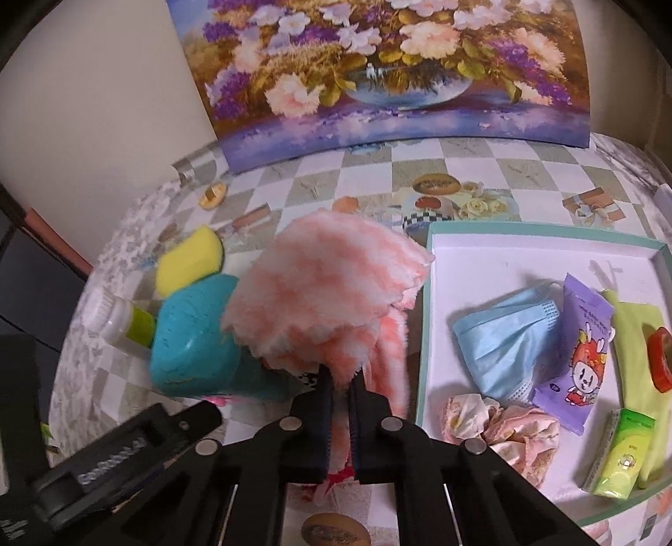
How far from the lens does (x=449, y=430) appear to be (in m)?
0.134

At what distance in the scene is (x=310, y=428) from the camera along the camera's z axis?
7.4 centimetres

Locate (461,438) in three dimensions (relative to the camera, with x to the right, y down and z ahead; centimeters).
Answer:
(7.6, 9.7, 12.7)

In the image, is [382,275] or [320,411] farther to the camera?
[382,275]

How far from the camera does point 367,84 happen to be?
0.298 metres

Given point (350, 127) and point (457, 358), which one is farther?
point (350, 127)

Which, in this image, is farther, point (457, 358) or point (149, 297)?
point (149, 297)

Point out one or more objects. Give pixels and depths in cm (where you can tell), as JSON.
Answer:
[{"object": "yellow-green cloth", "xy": [636, 337]}, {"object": "shallow white tray", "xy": [428, 326], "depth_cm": 17.3}, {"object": "crumpled floral fabric", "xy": [500, 426], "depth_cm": 11.8}, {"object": "red tape roll", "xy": [663, 359]}, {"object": "purple wipes packet", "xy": [575, 346]}, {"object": "green tissue pack", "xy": [619, 456]}]

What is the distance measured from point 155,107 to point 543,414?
0.771 m

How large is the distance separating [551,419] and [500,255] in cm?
14.2

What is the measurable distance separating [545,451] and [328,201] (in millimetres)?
313

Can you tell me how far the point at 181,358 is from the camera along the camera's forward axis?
14.2cm

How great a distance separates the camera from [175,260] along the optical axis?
0.987 feet

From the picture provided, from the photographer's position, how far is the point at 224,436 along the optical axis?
0.630 ft

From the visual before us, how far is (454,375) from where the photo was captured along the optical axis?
0.168m

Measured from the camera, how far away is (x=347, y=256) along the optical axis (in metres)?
0.121

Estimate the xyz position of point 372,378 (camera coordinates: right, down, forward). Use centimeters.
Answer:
(1.7, 4.9, 11.8)

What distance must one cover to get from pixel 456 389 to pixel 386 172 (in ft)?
0.827
